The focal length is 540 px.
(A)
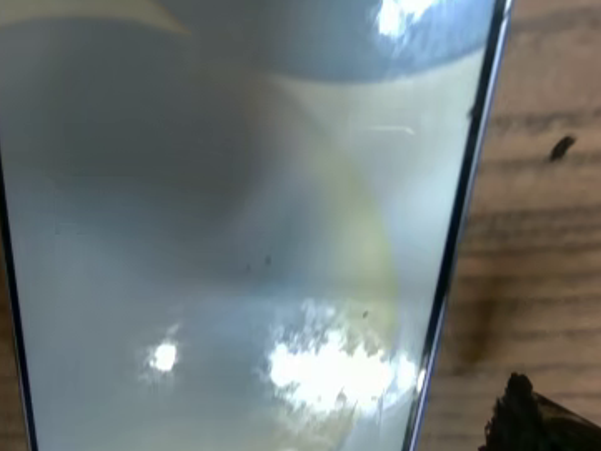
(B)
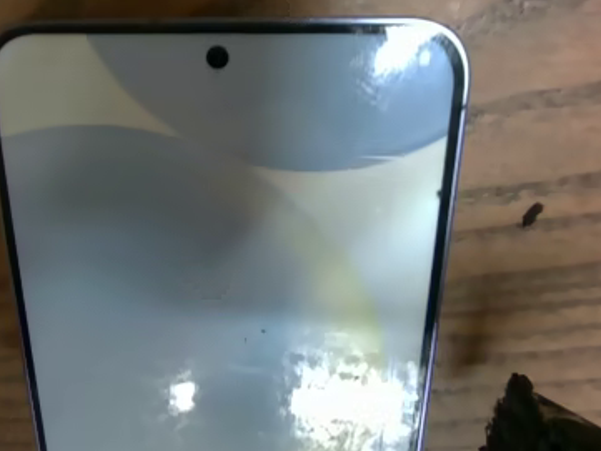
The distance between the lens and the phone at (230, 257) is 9.2 centimeters.
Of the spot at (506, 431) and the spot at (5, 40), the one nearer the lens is the spot at (5, 40).
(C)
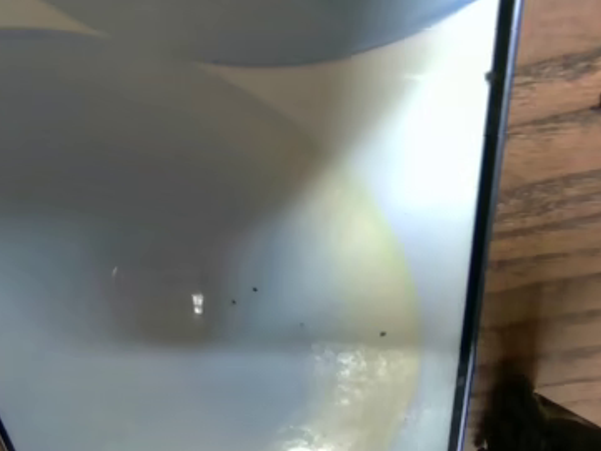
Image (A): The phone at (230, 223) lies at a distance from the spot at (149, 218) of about 1.3 centimeters.
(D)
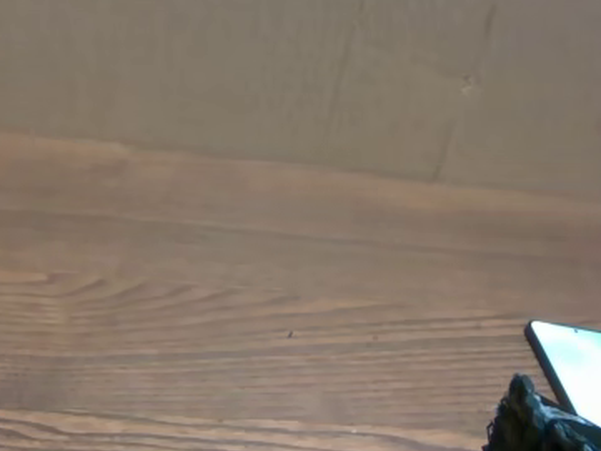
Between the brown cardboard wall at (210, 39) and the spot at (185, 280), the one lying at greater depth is the brown cardboard wall at (210, 39).
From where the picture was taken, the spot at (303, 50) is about 58.1 centimeters away.
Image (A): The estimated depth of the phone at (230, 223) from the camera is 8.5 centimeters.
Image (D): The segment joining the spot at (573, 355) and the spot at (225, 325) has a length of 25.3 centimeters.
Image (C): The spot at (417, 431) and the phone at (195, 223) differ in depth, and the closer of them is the phone at (195, 223).
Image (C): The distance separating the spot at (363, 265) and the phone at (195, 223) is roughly 2.2 centimeters.
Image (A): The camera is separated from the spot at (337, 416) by 10.1 centimeters.
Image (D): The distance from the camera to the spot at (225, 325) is 36.7 centimeters.
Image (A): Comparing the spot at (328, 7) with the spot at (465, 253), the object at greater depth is the spot at (465, 253).
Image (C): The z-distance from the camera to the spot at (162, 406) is 8.2 centimeters.
